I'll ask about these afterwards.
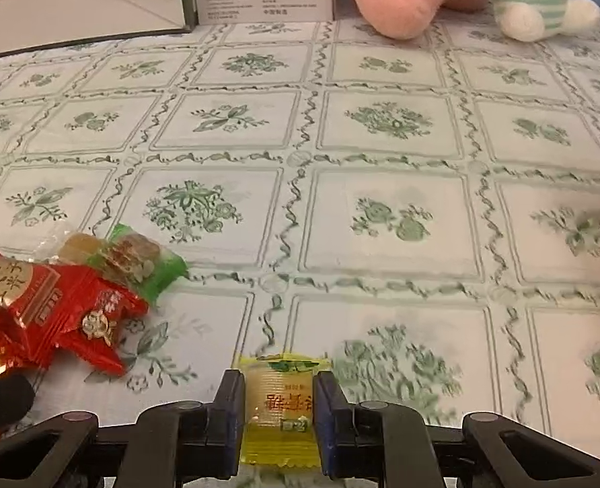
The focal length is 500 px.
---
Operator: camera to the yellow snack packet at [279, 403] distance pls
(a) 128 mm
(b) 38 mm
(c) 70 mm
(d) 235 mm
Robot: (a)
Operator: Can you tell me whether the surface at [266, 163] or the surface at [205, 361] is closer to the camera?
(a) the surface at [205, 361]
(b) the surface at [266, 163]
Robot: (a)
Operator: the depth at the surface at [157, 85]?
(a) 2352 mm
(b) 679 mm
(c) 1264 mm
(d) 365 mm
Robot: (d)
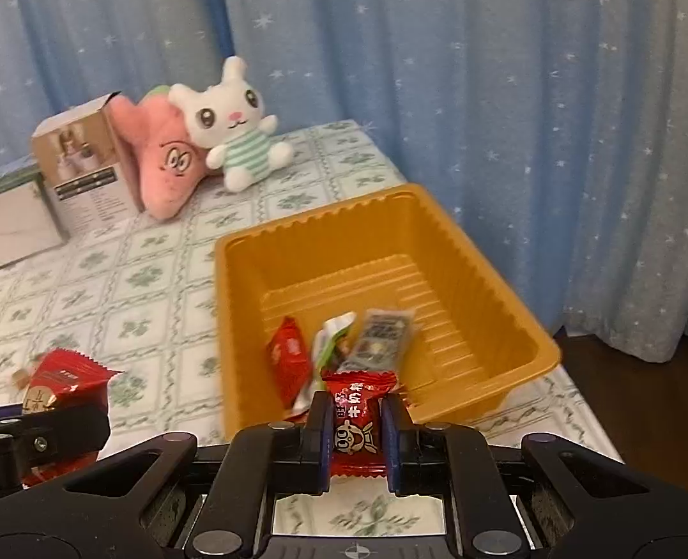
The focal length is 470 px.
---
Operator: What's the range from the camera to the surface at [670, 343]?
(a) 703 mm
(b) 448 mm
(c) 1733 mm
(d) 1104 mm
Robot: (d)
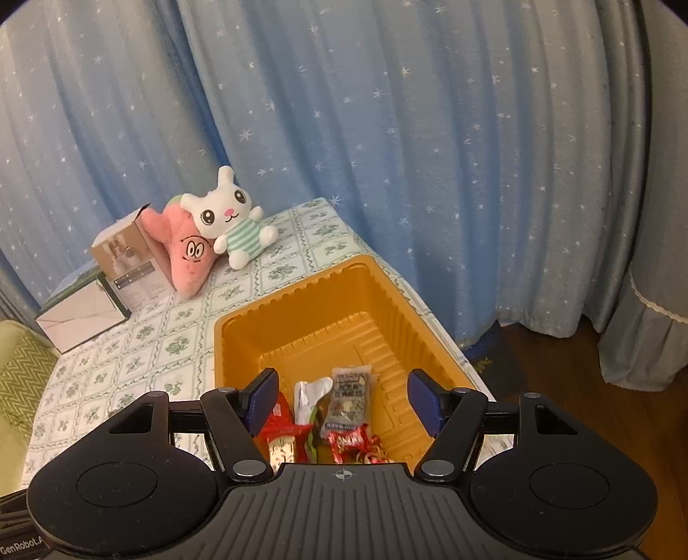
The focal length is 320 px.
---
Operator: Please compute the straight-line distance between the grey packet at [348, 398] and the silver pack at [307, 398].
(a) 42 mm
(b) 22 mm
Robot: (a)
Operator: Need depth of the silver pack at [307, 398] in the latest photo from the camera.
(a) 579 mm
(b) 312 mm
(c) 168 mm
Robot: (b)
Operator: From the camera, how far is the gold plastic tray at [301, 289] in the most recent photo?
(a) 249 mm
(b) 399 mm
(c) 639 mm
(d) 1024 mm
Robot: (b)
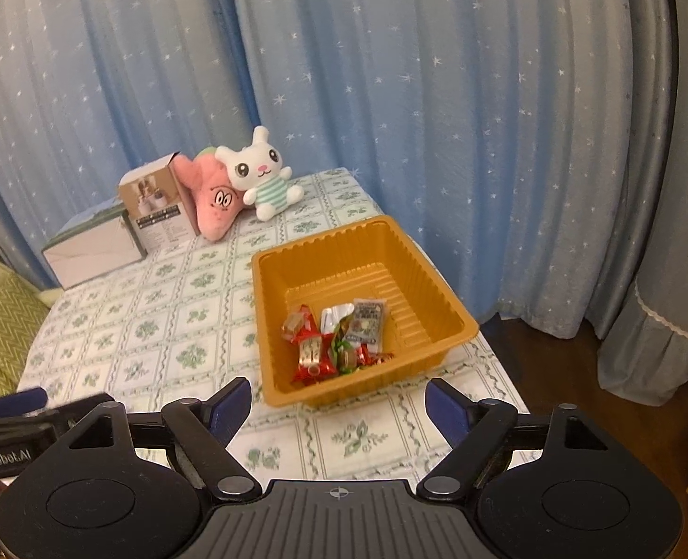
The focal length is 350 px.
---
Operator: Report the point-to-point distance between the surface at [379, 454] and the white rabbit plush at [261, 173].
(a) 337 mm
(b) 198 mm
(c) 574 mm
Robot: (c)
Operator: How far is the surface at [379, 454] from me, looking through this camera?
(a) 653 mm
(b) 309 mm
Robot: (b)
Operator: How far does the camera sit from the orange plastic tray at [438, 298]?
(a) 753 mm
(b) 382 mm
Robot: (b)
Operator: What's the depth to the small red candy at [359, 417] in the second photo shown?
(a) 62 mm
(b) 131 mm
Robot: (b)
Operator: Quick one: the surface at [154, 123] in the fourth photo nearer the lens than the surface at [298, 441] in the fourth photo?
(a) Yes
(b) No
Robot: (b)
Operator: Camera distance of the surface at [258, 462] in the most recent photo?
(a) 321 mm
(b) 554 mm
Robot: (a)
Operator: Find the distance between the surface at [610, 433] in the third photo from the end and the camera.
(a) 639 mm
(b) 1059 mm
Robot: (b)
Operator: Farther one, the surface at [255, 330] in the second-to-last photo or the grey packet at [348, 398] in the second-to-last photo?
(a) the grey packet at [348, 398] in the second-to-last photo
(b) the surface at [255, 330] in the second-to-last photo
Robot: (b)
